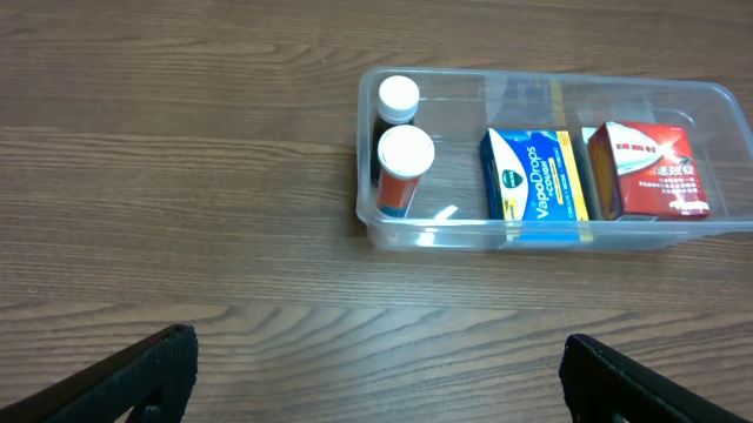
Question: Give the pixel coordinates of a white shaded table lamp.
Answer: This photo doesn't show any white shaded table lamp.

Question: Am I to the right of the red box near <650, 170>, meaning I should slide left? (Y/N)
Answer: N

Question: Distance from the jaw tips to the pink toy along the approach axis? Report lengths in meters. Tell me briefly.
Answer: There isn't a pink toy in this view.

